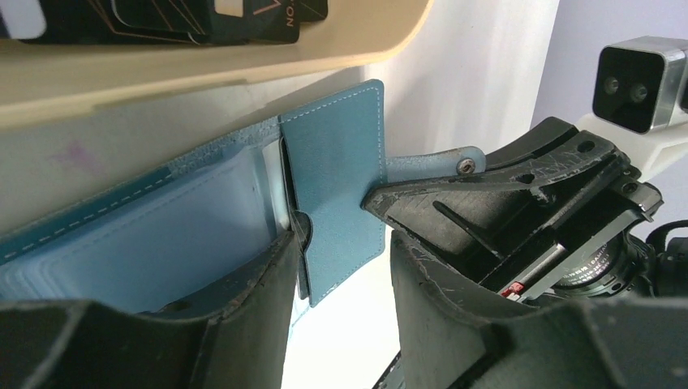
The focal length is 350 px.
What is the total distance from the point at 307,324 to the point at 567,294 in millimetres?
164

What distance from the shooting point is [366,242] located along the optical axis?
0.646ft

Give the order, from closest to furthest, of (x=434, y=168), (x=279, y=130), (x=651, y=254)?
(x=279, y=130) < (x=434, y=168) < (x=651, y=254)

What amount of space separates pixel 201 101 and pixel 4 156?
47 millimetres

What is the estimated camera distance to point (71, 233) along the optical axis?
0.276 feet

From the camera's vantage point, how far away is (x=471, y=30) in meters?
0.25

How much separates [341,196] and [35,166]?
112mm

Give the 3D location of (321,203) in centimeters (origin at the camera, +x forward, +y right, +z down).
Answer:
(15.8, -1.1, 0.3)

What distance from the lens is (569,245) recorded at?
0.18 meters

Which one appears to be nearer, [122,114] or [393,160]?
[122,114]

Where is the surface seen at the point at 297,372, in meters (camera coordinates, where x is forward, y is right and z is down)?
(0.192, -0.027, 0.098)

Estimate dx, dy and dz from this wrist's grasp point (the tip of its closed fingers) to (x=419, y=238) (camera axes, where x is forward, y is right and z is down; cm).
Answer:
(4.4, 4.3, 0.6)

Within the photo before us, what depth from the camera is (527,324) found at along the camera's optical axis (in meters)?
0.04

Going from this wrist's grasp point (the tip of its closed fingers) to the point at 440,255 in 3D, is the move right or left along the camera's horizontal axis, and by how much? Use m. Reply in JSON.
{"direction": "right", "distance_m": 0.055}

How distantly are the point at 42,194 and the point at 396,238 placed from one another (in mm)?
105

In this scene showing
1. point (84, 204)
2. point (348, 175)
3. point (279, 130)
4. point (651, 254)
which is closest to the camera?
point (84, 204)

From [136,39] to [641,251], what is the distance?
0.905 feet

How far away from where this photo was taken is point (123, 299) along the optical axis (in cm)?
9.5

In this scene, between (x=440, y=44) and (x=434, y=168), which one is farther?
(x=440, y=44)

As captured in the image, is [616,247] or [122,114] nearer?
[122,114]

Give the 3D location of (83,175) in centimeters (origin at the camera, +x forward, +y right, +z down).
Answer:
(8.5, -6.5, -0.5)

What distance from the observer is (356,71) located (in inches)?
6.28

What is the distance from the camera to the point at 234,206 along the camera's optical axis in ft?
0.38

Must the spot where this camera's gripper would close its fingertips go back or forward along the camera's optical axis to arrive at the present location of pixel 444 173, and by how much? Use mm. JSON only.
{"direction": "forward", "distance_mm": 40}

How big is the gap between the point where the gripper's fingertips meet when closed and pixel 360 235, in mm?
41

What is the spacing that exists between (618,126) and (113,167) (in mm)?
237

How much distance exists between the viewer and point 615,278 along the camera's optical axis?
204mm
